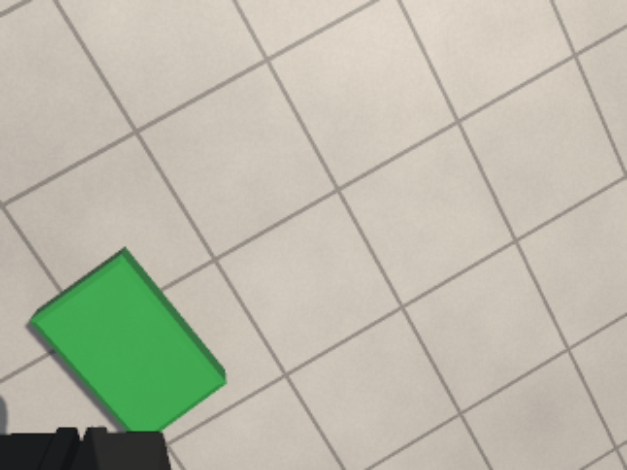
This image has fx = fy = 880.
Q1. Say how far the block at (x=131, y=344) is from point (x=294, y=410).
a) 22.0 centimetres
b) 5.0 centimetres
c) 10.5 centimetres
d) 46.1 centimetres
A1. b)

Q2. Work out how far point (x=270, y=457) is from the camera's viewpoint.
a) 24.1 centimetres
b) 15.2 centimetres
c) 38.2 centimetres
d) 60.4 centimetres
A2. a)

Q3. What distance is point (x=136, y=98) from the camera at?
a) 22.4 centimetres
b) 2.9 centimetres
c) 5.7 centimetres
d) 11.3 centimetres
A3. a)

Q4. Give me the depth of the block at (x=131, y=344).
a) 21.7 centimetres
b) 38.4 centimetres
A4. a)

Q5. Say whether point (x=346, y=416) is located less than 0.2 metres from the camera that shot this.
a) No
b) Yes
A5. a)

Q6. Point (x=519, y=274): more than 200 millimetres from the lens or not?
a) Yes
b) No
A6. a)

